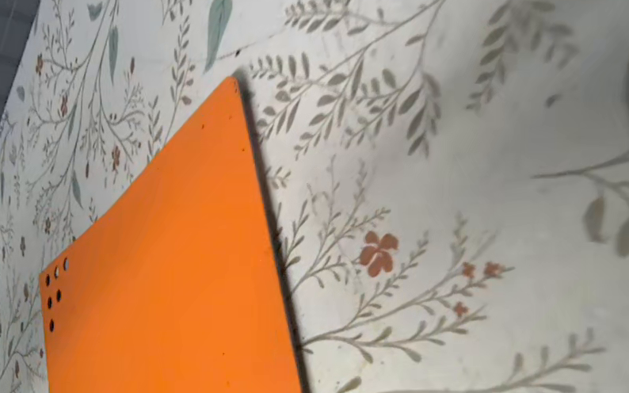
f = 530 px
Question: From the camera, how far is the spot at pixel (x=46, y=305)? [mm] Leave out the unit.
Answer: 370

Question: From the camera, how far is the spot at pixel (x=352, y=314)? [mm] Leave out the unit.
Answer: 171

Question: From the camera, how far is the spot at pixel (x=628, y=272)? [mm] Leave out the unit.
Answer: 114

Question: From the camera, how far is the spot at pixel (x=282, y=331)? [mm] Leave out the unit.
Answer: 189

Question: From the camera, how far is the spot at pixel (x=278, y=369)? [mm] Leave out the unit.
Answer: 189

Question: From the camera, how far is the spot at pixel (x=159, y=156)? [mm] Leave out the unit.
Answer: 270

